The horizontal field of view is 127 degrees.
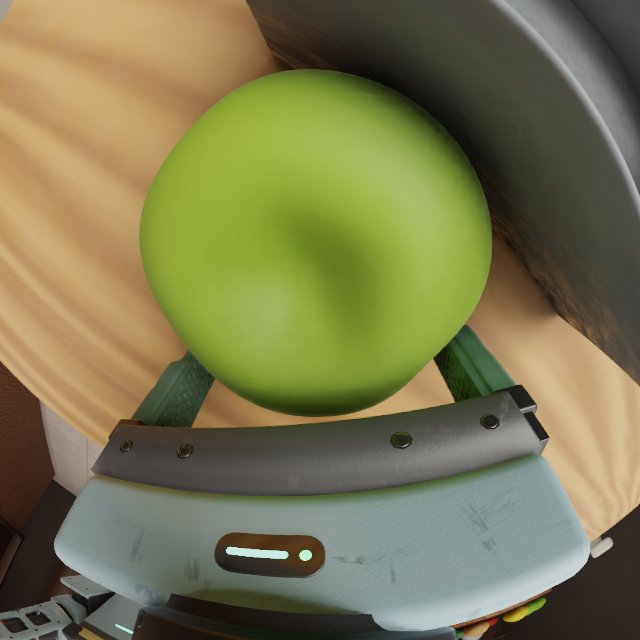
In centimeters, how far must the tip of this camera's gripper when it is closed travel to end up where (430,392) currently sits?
8.4

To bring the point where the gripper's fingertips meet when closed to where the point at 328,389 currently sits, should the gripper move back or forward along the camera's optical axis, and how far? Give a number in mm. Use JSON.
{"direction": "back", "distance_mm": 72}

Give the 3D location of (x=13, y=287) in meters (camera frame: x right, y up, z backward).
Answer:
(-0.254, 0.027, -0.142)

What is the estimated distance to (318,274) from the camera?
0.075 m

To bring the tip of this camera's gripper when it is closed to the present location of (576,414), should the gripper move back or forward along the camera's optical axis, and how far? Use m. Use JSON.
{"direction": "forward", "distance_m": 0.035}

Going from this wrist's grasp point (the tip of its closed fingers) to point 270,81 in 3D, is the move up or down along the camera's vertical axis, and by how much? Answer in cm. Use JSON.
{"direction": "up", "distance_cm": 5.9}

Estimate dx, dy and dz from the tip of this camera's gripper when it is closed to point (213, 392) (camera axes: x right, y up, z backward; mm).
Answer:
(-67, -40, -22)

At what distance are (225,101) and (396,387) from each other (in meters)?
0.088

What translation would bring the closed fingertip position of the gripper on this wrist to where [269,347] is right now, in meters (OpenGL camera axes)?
(-0.012, -0.001, 0.072)

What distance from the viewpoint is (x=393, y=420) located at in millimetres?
61

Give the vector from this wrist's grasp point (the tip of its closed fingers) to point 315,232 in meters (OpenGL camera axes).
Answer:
(0.001, 0.026, 0.090)

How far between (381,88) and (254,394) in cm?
9.2

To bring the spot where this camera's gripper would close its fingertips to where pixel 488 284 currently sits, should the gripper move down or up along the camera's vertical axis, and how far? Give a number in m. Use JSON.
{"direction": "up", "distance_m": 0.026}

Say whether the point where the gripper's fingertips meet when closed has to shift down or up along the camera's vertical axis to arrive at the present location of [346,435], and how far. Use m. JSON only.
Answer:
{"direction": "down", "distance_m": 0.018}

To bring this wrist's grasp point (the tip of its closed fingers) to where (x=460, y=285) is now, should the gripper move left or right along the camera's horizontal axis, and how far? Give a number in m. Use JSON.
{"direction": "right", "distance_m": 0.037}

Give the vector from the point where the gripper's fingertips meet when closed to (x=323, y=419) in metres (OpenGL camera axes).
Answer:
(0.004, -0.058, -0.029)

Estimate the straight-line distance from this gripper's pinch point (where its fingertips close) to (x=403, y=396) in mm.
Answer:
70

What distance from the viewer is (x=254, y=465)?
5.5 cm

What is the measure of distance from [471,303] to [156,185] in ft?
0.307

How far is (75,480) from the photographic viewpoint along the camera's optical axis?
2003 mm
